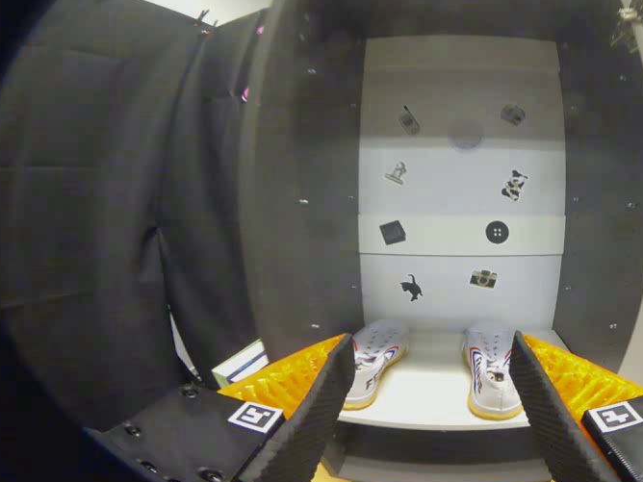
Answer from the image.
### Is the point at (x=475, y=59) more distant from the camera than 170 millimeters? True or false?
true

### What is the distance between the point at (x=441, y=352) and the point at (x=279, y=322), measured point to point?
approximately 290 millimeters

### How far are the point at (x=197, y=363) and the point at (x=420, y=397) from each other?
approximately 829 millimeters

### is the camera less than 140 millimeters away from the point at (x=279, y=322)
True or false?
false

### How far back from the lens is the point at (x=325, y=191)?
approximately 404 millimeters

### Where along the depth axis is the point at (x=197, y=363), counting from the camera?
approximately 918 millimeters

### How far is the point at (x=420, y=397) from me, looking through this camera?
approximately 338 millimeters

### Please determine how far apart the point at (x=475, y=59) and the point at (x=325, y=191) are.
approximately 381 millimeters

